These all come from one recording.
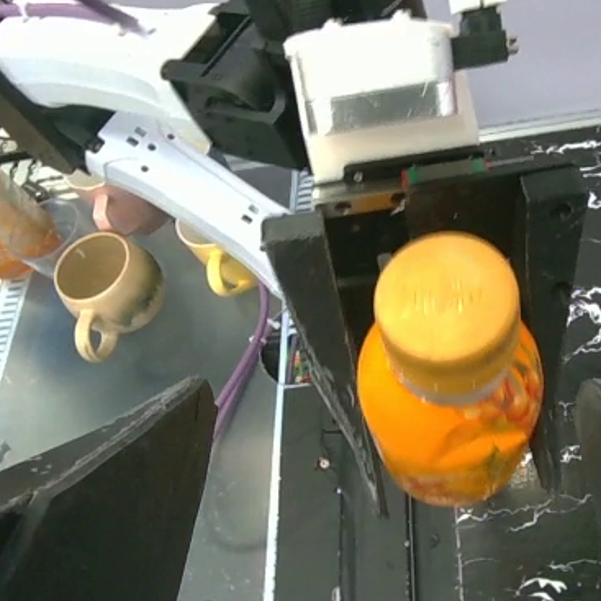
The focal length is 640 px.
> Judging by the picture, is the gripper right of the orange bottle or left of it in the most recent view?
left
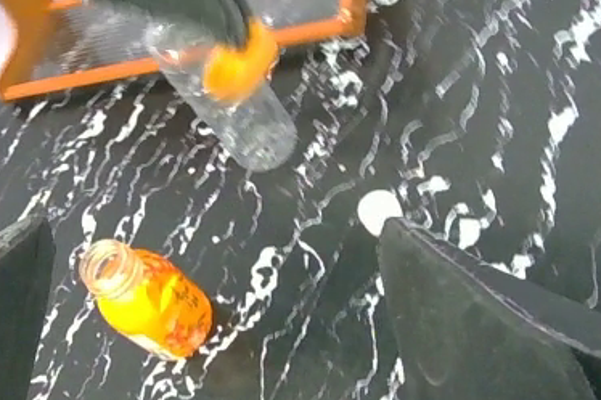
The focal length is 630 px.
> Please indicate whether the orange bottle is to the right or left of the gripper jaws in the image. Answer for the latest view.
left
